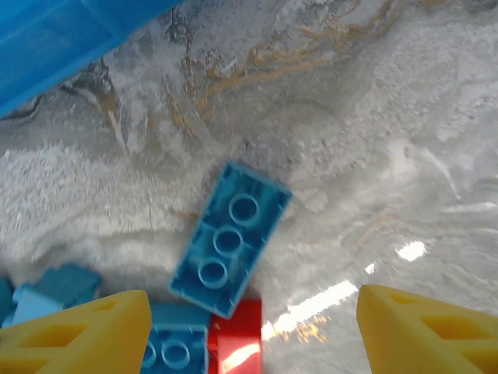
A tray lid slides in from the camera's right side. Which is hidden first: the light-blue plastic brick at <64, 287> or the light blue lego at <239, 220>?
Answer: the light blue lego
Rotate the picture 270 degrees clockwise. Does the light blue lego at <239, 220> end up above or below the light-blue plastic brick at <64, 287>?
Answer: above
